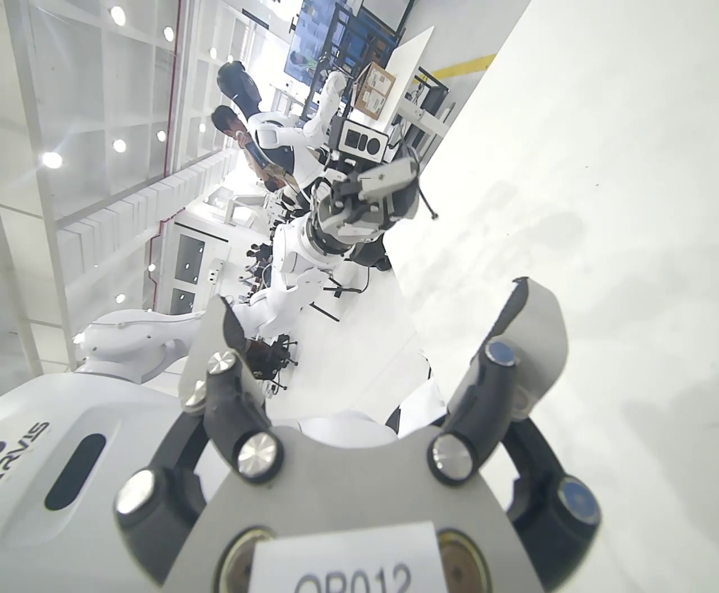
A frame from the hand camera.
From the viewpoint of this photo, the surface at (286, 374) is 447 cm away.
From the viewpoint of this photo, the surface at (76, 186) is 360 cm away.
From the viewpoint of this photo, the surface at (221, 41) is 476 cm away.
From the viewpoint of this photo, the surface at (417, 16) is 350 cm away.
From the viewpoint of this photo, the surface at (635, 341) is 19 cm away.
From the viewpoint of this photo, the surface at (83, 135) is 346 cm away.
